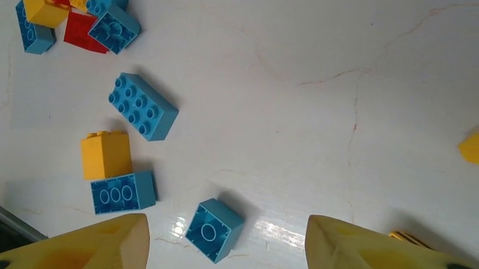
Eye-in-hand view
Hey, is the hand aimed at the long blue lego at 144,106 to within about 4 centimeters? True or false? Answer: false
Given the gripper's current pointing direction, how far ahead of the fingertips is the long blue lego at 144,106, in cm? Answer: 16.9
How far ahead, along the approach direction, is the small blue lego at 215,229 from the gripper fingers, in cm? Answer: 9.3
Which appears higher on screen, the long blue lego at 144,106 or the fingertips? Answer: the long blue lego at 144,106
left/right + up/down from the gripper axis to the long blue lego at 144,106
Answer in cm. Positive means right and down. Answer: (-6.9, 3.7)
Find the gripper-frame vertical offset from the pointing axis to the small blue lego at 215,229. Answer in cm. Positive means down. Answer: 9.8
